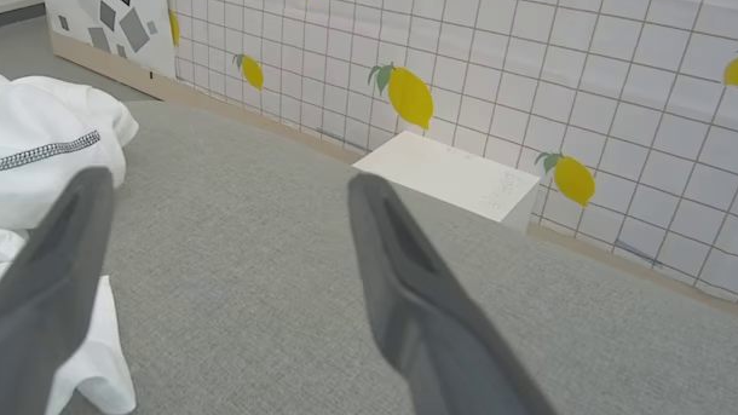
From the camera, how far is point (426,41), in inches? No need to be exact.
Estimated at 37 in.
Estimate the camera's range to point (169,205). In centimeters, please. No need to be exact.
Close to 41 cm.
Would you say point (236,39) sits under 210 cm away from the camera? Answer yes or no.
Yes
